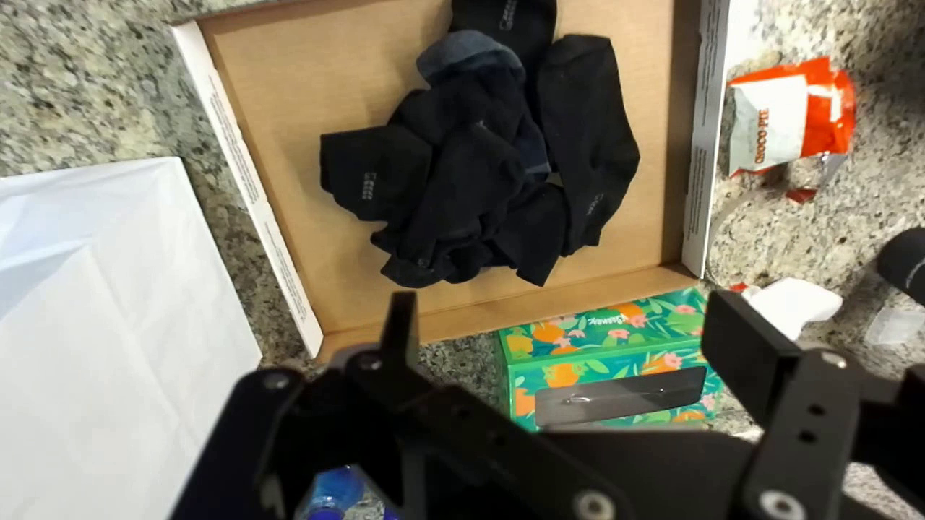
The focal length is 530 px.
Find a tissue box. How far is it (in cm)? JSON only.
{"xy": [605, 367], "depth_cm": 50.8}
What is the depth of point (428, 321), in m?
0.55
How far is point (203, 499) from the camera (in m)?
0.08
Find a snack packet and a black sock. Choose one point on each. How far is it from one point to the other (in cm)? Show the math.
Snack packet: at (795, 98), depth ~ 43.9 cm
Black sock: at (509, 22), depth ~ 40.1 cm
Gap in the image plane ~ 24.4 cm
Depth gap = 43.9 - 40.1 = 3.8 cm
Total distance = sqrt(gap in the image plane**2 + depth gap**2) = sqrt(24.4**2 + 3.8**2) = 24.7 cm
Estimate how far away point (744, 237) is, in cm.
56.1
